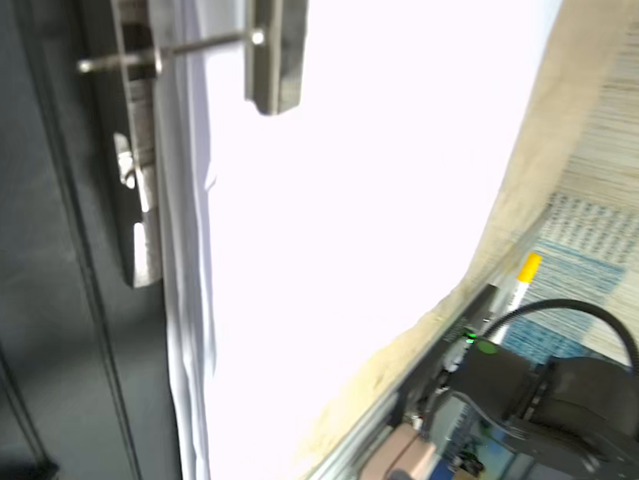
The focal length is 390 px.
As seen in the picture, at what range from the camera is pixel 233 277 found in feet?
0.324

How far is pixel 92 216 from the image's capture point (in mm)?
64

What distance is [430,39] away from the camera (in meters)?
0.136

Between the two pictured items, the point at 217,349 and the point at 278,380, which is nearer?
the point at 217,349

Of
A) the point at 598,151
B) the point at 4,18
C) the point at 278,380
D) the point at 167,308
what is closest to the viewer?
the point at 4,18

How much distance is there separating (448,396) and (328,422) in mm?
188

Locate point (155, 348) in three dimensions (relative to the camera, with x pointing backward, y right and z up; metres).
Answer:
(-0.088, -0.041, -0.025)

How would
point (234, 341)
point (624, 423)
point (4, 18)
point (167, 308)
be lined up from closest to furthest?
point (4, 18) < point (167, 308) < point (234, 341) < point (624, 423)

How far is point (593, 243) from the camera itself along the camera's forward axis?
0.624 meters

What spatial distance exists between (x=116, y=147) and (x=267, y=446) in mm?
143

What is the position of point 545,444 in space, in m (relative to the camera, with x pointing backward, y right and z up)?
(-0.326, 0.161, -0.144)

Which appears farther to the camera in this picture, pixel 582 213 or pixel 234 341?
pixel 582 213

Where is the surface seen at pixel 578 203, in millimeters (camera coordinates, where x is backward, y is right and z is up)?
(-620, 331, 41)

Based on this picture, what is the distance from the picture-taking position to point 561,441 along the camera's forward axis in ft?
1.061

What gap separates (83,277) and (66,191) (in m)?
0.017

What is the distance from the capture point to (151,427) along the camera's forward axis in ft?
0.317

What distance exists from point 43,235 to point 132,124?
0.91 inches

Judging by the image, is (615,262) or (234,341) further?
(615,262)

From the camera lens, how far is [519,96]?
9.61 inches

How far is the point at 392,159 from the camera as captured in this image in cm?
14.9

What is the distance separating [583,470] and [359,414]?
0.171 m

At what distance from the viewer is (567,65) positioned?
0.351 metres

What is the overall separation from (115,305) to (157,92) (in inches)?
1.62
